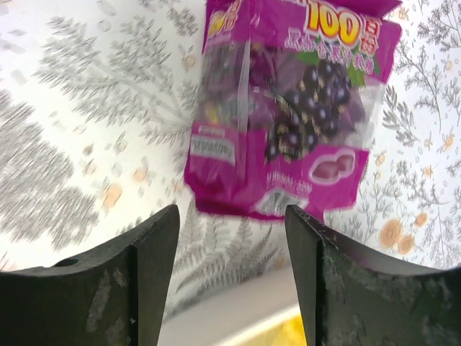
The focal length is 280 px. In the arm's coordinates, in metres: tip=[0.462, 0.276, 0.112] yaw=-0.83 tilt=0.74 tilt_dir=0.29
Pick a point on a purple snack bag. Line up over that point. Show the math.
Purple snack bag: at (297, 70)
Where the gripper would land: (204, 190)
Offset right in the picture ~ 0.049 m
Offset up in the picture ~ 0.076 m
Picture right, in the arm's axes = (cos(yaw), sin(yaw)) = (cos(-0.83), sin(-0.83)) = (0.675, -0.738)
Picture up, in the arm's axes = (-sin(yaw), cos(yaw)) = (0.738, 0.675)
Move = offset right * picture right + offset up * picture up = 0.049 * (0.675, -0.738) + 0.076 * (0.738, 0.675) = (0.089, 0.015) m
Target = tip + move = (0.462, 0.276) + (0.089, 0.015) = (0.551, 0.291) m
Distance to move = sqrt(0.089**2 + 0.015**2) = 0.090 m
Lined up before moving (within 0.02 m)? 0.090 >= 0.02, so no
